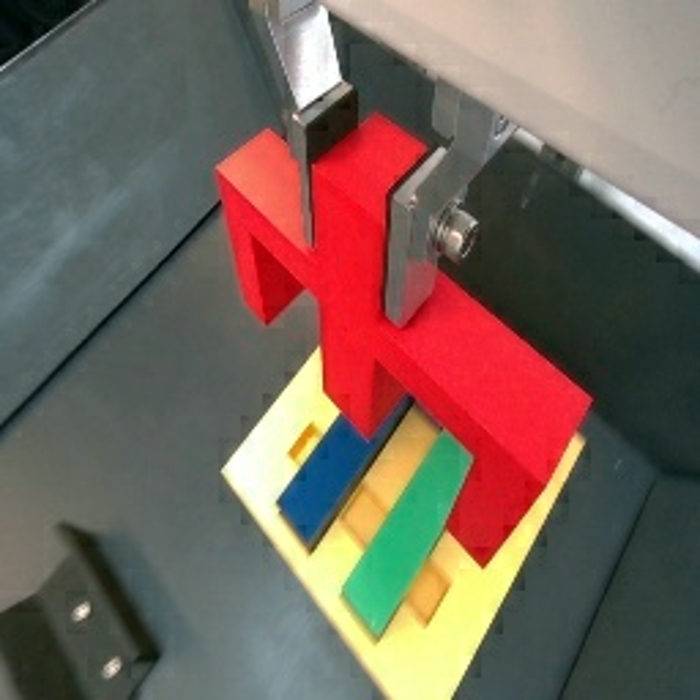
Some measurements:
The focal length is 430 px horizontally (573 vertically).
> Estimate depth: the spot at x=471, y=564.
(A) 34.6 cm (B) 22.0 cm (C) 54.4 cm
A
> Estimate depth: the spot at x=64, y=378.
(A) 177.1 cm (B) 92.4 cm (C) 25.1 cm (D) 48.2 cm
D
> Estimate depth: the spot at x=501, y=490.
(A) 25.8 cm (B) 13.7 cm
B
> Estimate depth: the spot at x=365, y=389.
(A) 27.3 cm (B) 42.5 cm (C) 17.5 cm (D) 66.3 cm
C
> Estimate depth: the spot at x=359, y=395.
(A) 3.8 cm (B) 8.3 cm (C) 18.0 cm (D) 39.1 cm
C
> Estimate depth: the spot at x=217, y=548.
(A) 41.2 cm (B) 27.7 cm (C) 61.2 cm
A
